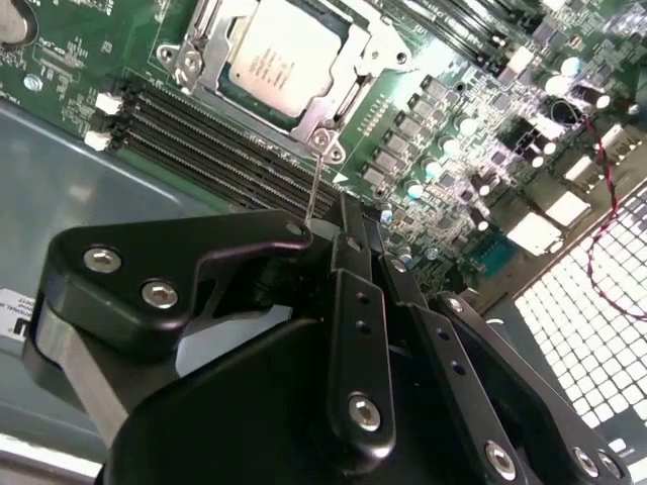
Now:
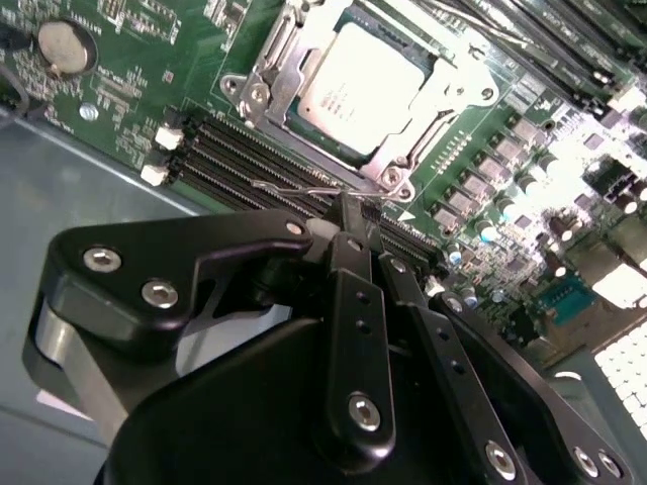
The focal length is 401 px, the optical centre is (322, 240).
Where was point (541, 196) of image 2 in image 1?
[460, 154]
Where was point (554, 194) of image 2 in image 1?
[472, 152]
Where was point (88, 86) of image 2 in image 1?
[31, 57]
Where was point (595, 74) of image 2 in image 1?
[494, 38]
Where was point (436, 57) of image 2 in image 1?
[350, 23]
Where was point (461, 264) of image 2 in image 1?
[395, 223]
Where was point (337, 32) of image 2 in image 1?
[258, 2]
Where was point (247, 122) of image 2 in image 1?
[183, 89]
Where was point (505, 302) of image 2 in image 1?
[440, 260]
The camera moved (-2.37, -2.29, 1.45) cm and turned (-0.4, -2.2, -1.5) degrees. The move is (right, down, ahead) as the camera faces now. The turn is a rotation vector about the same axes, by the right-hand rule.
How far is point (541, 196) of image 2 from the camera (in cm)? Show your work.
Match in image 1: (460, 154)
Lens distortion: small
Corrected for the turn = (460, 154) rotated by (0.4, 2.2, 1.5) degrees = (480, 154)
Shift in x = 480 - 541 = -61 px
Pixels from centre = 480 - 322 = 158 px
Depth = (focal length * move right - pixels from centre * move ahead) / shift = (401 * (-2.37) - 158 * 1.45) / (-61) = (-950.37 - 229.1) / (-61) = -1179.47 / (-61) = 19.3 cm
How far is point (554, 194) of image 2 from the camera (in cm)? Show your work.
Match in image 1: (472, 152)
Lens distortion: small
Corrected for the turn = (472, 152) rotated by (0.4, 2.2, 1.5) degrees = (492, 152)
Shift in x = 492 - 554 = -62 px
Pixels from centre = 492 - 322 = 170 px
Depth = (focal length * move right - pixels from centre * move ahead) / shift = (401 * (-2.37) - 170 * 1.45) / (-62) = (-950.37 - 246.5) / (-62) = -1196.87 / (-62) = 19.3 cm
